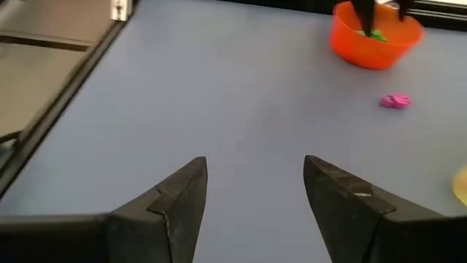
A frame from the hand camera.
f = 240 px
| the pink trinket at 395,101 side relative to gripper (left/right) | right |
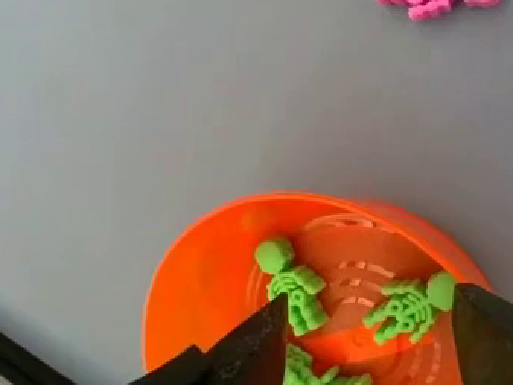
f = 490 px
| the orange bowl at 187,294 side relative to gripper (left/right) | left |
